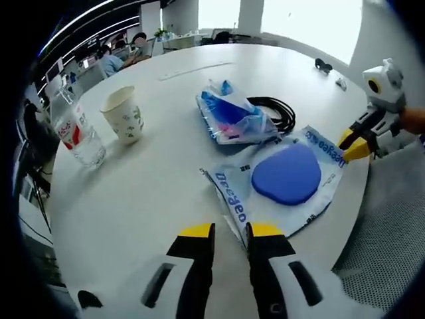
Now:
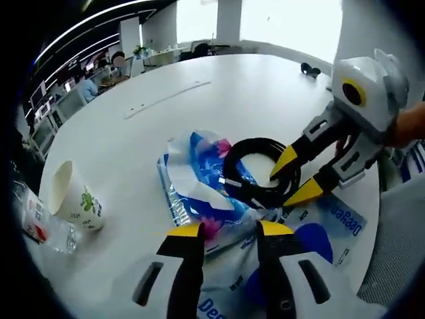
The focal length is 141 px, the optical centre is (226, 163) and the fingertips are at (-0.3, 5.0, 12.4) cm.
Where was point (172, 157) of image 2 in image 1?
[209, 92]
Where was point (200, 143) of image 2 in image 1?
[229, 89]
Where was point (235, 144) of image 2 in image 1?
[253, 97]
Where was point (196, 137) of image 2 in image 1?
[226, 84]
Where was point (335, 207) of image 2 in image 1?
[321, 142]
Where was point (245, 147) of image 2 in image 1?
[261, 101]
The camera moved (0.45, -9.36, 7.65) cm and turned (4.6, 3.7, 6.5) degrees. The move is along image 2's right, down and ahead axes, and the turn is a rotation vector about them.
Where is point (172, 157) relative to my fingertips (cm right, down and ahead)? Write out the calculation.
Same point in image 1: (209, 92)
Lens distortion: too large to triangulate
Estimated depth ≈ 14.1 cm
Right of the camera ≈ -5.7 cm
Down from the camera ≈ -0.6 cm
Offset = (right, down, depth) − fingertips = (-5.7, -0.6, 14.1) − (-0.3, 5.0, 12.4) = (-5.4, -5.6, 1.7) cm
Between the fingers? no
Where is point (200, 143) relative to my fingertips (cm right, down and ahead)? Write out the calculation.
Same point in image 1: (229, 89)
Lens distortion: too large to triangulate
Estimated depth ≈ 17.1 cm
Right of the camera = (x − centre x) × depth ÷ focal length = (200 − 226) × 17.1 ÷ 141 = -3.2 cm
Down from the camera = (y − centre y) × depth ÷ focal length = (143 − 163) × 17.1 ÷ 141 = -2.4 cm
Offset = (right, down, depth) − fingertips = (-3.2, -2.4, 17.1) − (-0.3, 5.0, 12.4) = (-2.9, -7.4, 4.7) cm
Between the fingers? no
